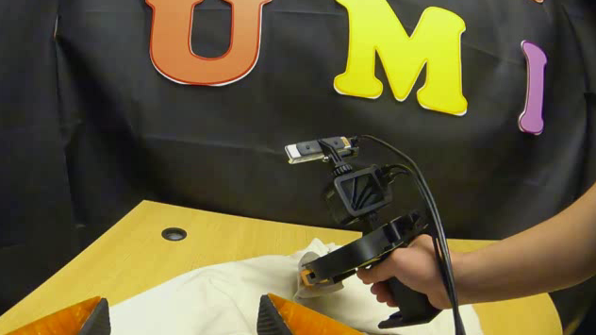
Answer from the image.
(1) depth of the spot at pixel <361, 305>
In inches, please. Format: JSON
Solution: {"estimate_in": 15.6}
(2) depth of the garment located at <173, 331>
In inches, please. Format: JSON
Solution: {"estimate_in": 11.5}
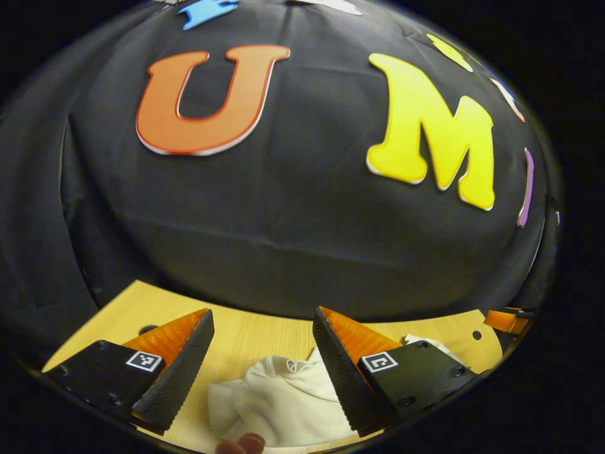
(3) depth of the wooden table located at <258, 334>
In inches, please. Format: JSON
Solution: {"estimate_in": 12.5}
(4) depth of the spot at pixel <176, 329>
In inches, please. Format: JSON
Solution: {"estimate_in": 3.5}
